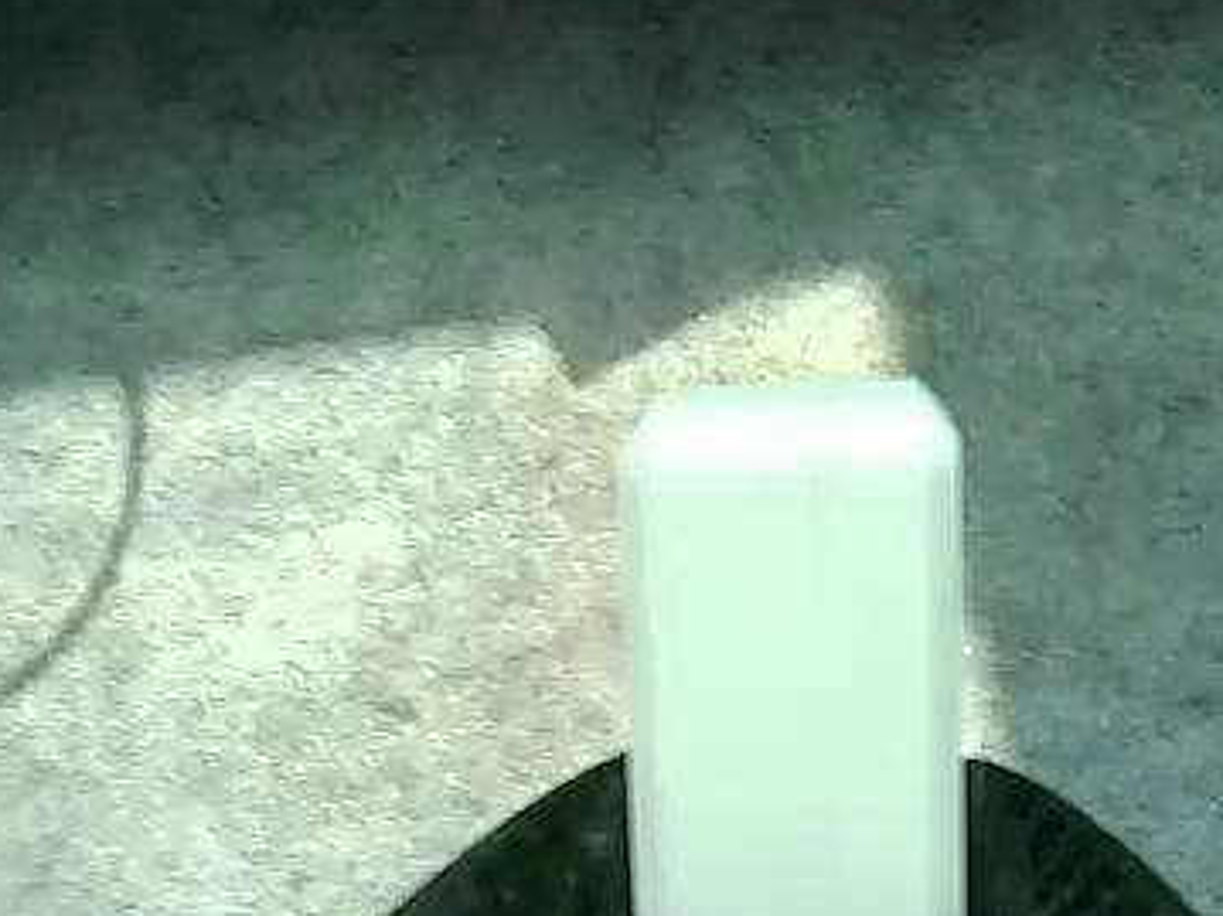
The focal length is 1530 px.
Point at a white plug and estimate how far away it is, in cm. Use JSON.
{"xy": [802, 624], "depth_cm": 10.8}
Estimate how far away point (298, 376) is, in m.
0.260
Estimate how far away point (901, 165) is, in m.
0.275
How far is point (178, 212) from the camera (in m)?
0.264
